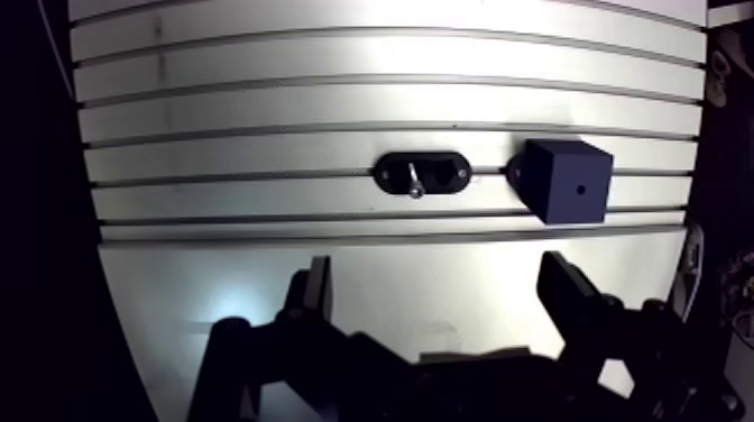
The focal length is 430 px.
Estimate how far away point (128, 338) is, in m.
0.517
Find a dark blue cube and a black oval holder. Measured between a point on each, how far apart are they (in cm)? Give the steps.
Dark blue cube: at (570, 181), depth: about 39.4 cm
Black oval holder: at (448, 174), depth: about 44.2 cm
Offset across the image: about 11.9 cm
Depth offset = 44.2 - 39.4 = 4.8 cm
Total distance = sqrt(offset across the image^2 + depth offset^2) = sqrt(11.9^2 + 4.8^2) = 12.8 cm
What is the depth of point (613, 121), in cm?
44.0
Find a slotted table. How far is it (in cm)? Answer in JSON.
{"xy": [336, 100], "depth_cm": 43.1}
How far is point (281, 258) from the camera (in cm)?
47.9
